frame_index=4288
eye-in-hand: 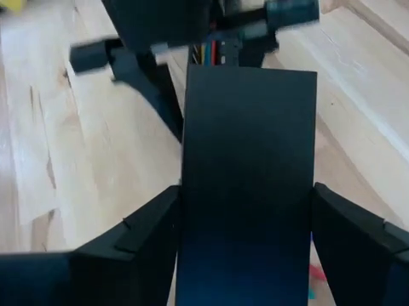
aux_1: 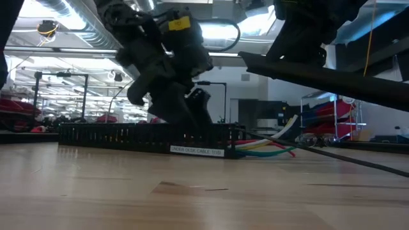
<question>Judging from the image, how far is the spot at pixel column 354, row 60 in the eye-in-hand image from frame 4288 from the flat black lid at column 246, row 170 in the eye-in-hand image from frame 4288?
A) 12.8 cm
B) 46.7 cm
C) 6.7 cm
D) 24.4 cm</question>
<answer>D</answer>
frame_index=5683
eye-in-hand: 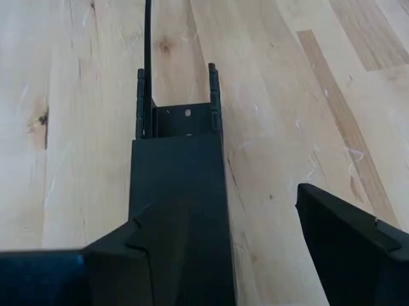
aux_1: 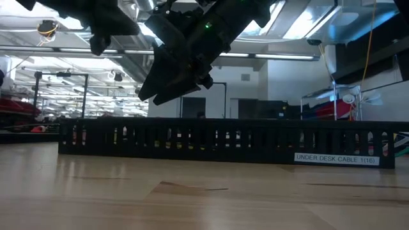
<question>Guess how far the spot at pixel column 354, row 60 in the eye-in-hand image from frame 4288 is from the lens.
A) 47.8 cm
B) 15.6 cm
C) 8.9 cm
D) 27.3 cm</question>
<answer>D</answer>
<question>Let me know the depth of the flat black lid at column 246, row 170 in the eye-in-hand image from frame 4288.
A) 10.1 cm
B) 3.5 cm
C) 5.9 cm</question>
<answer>A</answer>
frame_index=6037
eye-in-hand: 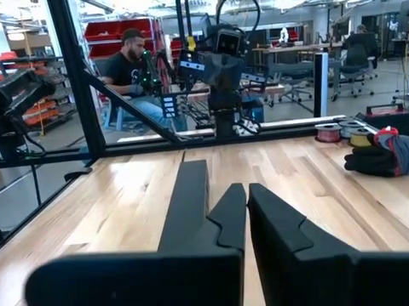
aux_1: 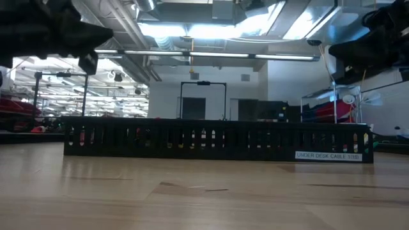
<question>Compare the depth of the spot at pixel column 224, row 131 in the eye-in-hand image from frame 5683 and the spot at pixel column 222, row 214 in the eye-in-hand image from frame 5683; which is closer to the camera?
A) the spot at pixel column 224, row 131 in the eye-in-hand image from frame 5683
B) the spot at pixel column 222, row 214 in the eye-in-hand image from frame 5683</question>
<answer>B</answer>
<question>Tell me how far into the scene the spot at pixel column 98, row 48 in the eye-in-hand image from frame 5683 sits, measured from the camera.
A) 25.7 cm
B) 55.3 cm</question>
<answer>A</answer>
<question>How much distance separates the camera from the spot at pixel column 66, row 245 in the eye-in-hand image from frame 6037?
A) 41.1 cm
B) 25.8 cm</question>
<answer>A</answer>
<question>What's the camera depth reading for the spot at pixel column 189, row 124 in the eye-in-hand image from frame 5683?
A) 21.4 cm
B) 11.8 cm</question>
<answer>A</answer>
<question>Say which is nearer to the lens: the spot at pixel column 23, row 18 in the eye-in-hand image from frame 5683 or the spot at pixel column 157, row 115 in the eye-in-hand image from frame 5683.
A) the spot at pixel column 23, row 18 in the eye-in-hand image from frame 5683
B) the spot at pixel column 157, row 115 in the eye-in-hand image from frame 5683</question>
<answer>B</answer>
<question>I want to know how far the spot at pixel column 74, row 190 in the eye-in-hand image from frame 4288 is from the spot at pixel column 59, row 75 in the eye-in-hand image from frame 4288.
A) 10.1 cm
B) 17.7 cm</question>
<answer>B</answer>
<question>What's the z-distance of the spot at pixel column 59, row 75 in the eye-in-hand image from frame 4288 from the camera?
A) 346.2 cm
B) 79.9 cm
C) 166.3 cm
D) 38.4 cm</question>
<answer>D</answer>
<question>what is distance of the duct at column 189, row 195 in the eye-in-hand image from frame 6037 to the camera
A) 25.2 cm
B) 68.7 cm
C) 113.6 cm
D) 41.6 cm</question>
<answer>D</answer>
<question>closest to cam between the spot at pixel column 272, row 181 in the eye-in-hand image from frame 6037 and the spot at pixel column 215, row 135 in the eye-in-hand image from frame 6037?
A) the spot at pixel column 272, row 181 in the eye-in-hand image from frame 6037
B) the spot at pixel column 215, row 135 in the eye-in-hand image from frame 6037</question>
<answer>A</answer>
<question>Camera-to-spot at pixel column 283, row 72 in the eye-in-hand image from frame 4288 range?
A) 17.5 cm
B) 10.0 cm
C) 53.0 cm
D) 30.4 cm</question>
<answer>B</answer>
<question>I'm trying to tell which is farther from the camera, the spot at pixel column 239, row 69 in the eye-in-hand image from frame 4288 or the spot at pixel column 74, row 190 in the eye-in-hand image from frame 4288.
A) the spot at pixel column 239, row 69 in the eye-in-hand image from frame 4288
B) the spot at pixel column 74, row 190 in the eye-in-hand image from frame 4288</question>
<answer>B</answer>
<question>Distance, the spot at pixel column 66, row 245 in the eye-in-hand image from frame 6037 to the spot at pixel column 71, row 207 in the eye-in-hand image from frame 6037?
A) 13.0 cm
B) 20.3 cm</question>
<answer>A</answer>
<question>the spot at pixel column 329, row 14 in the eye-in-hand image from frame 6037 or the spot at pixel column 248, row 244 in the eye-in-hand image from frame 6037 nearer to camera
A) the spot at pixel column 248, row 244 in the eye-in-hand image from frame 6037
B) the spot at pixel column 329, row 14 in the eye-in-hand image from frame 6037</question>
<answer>A</answer>
